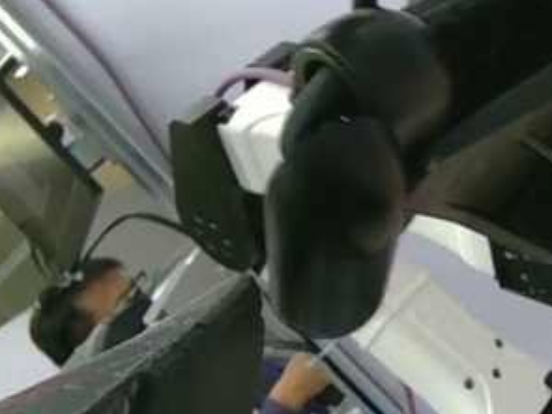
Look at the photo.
Using depth, how far is the surface at (489, 251) from the surface at (146, 158) in mm? No need to be exact.
About 581 millimeters, straight-line.

How far apart, point to point, are the surface at (197, 398) and the surface at (107, 68) in mm? No need to be exact.
Looks like 825 millimeters.

Camera distance of the surface at (107, 68) in mm? No need to be exact.
About 908 millimeters from the camera.

The surface at (517, 323) and the surface at (223, 36): distance in mm? No need to be exact.
approx 422 millimeters

How far off is the surface at (223, 36) from whoever took this picture in mm? No need to be exact.
Somewhere near 847 millimeters.

what is distance of the surface at (489, 251) to the camera
Give it in mm. No need to be exact.
Its depth is about 367 millimeters.

Where along the depth axis is the surface at (197, 398), counting from the camera in mm? No need to be exact.
The depth is 116 millimeters.

Looking at this photo, what's the depth of the surface at (541, 169) in mm? No need to be exact.
Its depth is about 195 millimeters.

